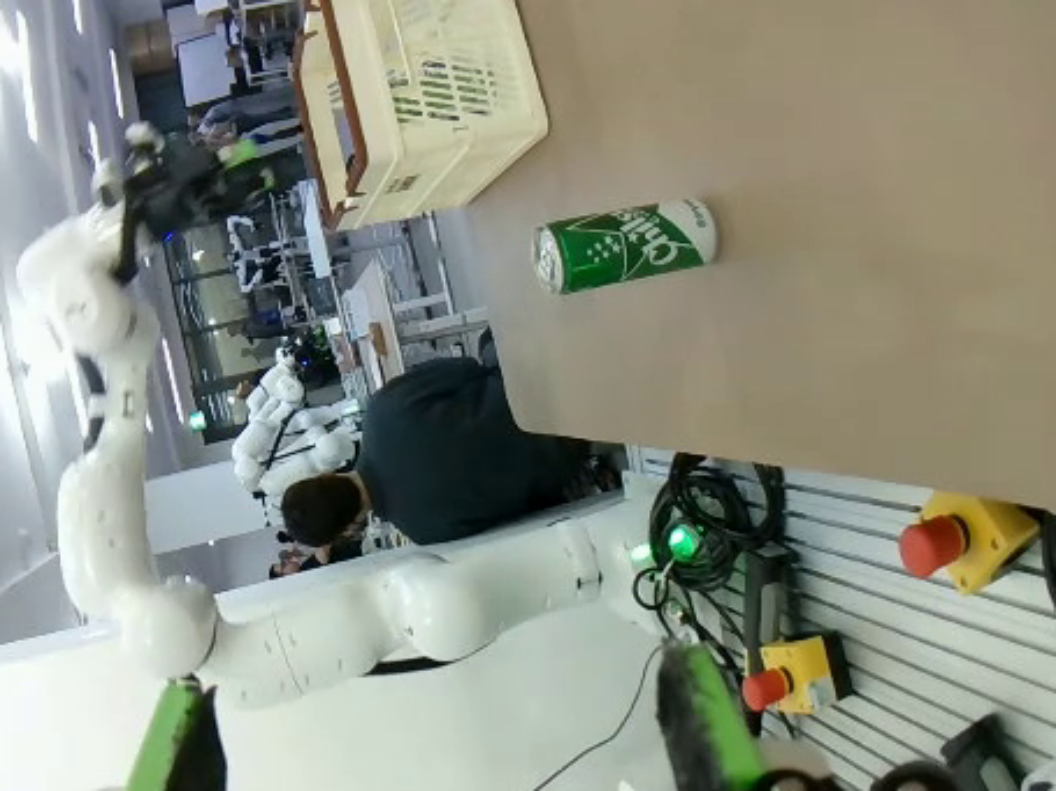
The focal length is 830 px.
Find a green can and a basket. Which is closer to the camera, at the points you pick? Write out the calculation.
Green can: at (586, 251), depth ≈ 57.5 cm
Basket: at (416, 82), depth ≈ 78.4 cm
Depths: 57.5 < 78.4
Closer: green can
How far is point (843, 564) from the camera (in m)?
0.758
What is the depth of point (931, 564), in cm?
49.3
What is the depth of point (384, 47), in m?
0.771
